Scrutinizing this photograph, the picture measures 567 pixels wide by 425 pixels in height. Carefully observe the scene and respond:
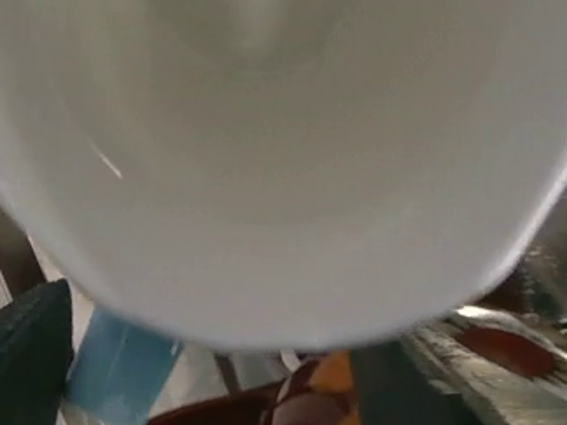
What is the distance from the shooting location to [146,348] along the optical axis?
0.125m

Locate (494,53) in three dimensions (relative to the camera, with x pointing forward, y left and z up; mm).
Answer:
(103, -28, 21)

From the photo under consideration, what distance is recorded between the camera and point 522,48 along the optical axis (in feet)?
0.326

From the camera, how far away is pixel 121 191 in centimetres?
10.6

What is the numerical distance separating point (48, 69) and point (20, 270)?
0.439ft

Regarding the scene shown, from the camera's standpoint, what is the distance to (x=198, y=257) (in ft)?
0.343

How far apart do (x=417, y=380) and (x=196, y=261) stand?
3.3cm

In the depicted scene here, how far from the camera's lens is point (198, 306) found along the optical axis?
0.334 ft

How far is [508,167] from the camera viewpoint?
102 millimetres

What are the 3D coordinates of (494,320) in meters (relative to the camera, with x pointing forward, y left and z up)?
(0.181, -0.049, -0.026)

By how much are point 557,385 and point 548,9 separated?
8.8 centimetres

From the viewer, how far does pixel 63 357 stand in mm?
130

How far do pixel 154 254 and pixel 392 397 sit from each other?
4.1cm

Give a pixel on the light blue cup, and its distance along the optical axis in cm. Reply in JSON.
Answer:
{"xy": [123, 369], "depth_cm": 12.7}

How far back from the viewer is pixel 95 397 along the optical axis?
129mm
